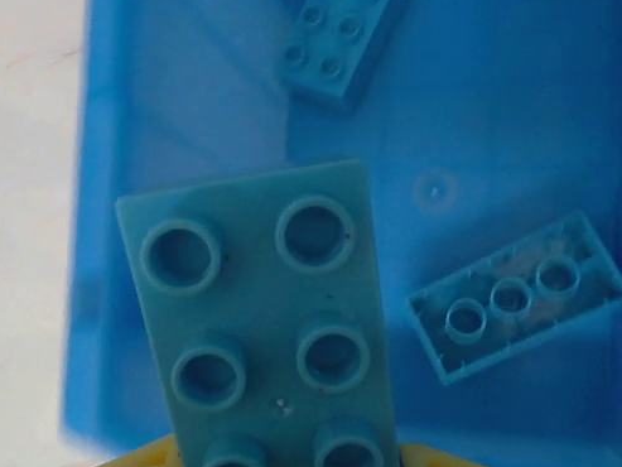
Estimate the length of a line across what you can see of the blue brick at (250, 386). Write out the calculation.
Real span ≈ 3.2 cm
Edge pixels: (167, 400), (386, 364)
Span in pixels = √((386 - 167)² + (400 - 364)²) = 222 px
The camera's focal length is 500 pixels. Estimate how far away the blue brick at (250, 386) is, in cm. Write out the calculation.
Distance from the camera = focal length · real span / span in pixels = 500 · 3.2 / 222 = 7.2 cm
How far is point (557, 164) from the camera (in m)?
0.18
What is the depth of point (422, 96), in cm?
19.7
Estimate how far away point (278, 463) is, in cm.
7.4
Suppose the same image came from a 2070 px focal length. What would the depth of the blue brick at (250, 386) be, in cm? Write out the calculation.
Distance from the camera = focal length · real span / span in pixels = 2070 · 3.2 / 222 = 29.8 cm
